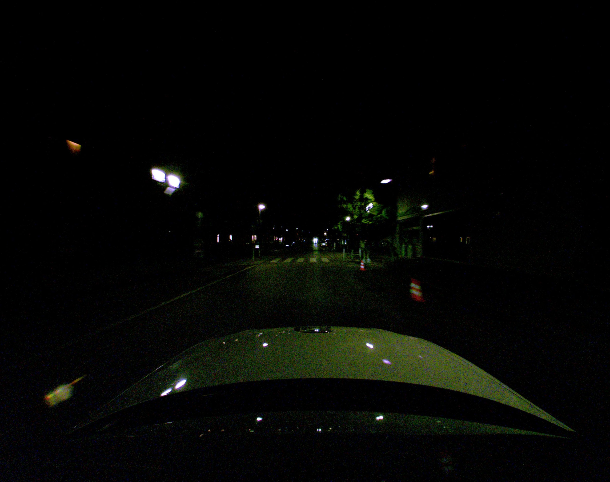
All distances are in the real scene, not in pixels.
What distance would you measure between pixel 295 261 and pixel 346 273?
7.49 meters

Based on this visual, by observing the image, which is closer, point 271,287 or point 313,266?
point 271,287

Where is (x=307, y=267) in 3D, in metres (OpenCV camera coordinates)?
(-0.13, 1.58, 12.88)

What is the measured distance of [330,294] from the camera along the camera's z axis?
6.61m

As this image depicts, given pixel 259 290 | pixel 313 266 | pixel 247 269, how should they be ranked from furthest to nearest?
pixel 313 266 → pixel 247 269 → pixel 259 290

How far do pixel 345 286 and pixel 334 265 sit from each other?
6390 millimetres

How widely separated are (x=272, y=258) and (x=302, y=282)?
12445mm

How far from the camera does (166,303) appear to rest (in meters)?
5.85

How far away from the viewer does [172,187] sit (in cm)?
1059

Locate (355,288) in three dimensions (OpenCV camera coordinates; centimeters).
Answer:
(149, 156, 742)

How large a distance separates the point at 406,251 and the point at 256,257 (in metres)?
13.7

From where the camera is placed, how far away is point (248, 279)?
9.44 meters

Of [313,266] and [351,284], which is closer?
[351,284]

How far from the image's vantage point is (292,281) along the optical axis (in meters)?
8.90

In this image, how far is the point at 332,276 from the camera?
384 inches

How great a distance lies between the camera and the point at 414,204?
16333mm

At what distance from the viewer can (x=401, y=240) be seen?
1858cm

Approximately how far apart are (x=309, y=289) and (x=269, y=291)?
48.4 inches

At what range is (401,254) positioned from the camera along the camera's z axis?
62.7ft

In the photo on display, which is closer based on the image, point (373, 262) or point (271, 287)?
point (271, 287)

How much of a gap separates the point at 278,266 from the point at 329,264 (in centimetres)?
337

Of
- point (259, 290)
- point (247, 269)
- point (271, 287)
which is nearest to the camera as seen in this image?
point (259, 290)

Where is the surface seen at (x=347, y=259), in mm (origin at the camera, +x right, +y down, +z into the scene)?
(3087, 1558, 18210)
